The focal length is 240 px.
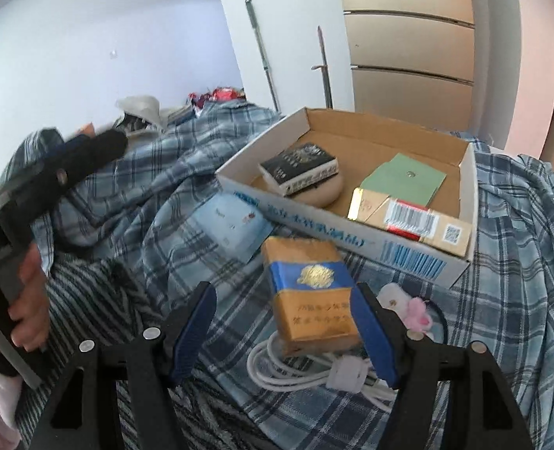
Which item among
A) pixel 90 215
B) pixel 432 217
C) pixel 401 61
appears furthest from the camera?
pixel 401 61

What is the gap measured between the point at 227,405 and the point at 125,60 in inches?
112.76

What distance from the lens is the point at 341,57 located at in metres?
1.174

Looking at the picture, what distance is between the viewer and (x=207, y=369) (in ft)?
0.437

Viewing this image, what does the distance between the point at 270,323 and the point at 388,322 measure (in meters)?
0.105

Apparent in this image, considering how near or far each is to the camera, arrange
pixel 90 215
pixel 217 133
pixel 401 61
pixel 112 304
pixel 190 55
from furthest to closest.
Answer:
pixel 190 55
pixel 401 61
pixel 217 133
pixel 90 215
pixel 112 304

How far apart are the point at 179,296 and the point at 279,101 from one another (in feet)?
5.650

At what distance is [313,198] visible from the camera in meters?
0.222

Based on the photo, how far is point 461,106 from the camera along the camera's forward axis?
0.661 m

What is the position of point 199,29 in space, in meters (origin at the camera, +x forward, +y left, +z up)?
(2.204, 0.995, 2.478)

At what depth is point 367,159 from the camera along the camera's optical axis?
0.273m

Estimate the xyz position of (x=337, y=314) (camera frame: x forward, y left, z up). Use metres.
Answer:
(0.126, -0.034, -0.050)

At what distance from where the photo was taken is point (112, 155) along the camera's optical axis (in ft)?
0.305

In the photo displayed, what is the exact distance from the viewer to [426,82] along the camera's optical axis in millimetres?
684

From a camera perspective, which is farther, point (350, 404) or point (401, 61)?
point (401, 61)

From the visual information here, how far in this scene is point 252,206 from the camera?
21.0 centimetres

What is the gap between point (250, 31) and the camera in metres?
1.248

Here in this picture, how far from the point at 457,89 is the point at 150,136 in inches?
40.71

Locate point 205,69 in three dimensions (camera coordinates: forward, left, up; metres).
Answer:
(2.581, 0.946, 2.030)

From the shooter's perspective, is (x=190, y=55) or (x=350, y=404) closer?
(x=350, y=404)

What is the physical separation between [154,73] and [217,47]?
3.309 ft

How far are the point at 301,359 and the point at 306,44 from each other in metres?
1.624
